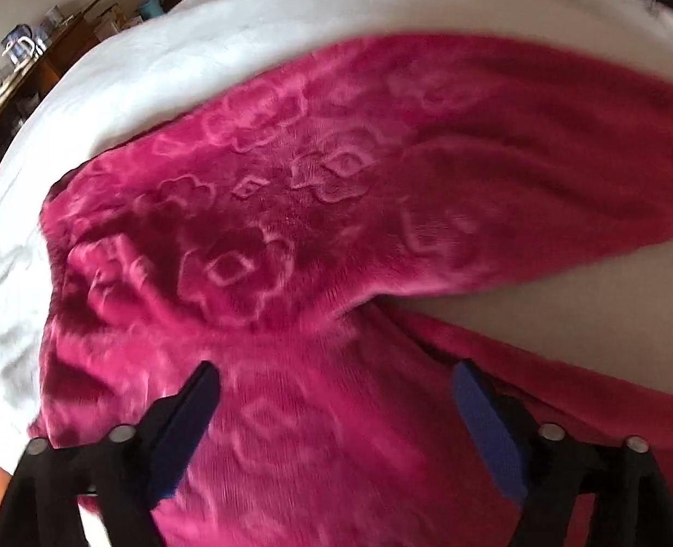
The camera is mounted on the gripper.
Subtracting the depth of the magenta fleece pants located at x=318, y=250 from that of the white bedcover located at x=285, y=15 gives 4.2 inches.
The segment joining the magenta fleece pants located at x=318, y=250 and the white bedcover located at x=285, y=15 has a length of 12.0 inches.
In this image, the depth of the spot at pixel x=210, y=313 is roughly 7.6 inches.
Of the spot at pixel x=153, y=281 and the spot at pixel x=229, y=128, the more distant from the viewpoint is the spot at pixel x=229, y=128.
